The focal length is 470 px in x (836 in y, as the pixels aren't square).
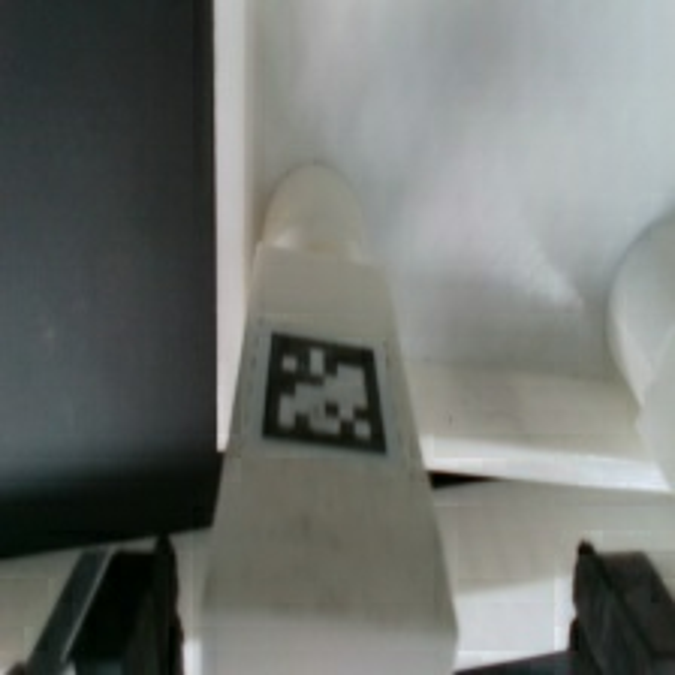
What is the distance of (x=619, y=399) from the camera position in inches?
6.19

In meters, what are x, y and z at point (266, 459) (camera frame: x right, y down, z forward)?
(-0.011, 0.010, 0.068)

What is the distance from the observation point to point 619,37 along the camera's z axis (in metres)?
0.136

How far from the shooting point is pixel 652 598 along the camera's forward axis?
7.3 cm

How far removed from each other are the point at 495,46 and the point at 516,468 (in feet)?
0.227

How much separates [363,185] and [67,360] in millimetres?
102

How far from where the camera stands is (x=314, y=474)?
6.8cm

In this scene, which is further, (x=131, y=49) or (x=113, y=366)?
(x=113, y=366)

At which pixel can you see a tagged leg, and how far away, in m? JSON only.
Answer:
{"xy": [317, 393], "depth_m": 0.080}

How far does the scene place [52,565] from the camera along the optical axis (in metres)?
0.174

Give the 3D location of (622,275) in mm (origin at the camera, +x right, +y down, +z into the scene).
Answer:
(91, -10, 155)

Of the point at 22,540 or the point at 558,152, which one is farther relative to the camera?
the point at 22,540

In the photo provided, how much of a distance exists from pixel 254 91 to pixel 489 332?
87mm

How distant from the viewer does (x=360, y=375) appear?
8.5cm

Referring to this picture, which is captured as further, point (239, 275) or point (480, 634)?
point (480, 634)

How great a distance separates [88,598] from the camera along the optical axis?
0.074m

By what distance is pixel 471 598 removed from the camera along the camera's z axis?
0.159m

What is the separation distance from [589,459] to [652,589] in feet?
0.239
